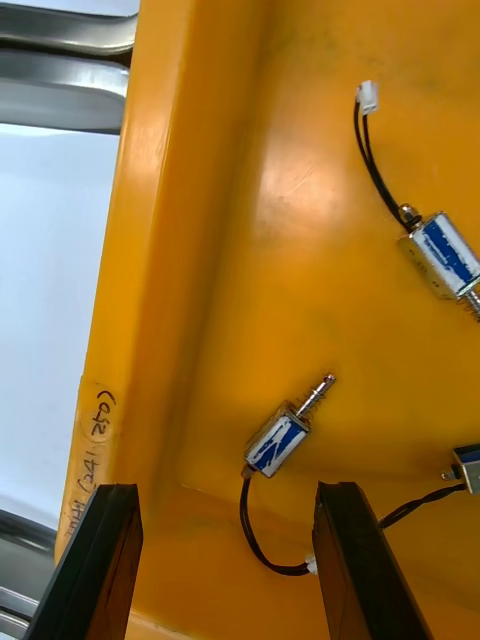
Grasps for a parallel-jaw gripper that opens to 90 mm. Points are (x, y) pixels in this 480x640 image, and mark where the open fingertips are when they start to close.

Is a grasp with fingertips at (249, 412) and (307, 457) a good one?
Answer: Yes

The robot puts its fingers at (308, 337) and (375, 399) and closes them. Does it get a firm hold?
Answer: No

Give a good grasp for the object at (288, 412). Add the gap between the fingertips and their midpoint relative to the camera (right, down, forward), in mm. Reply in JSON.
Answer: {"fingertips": [[261, 389], [328, 446]], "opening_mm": 39, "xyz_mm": [29, 49, 176]}

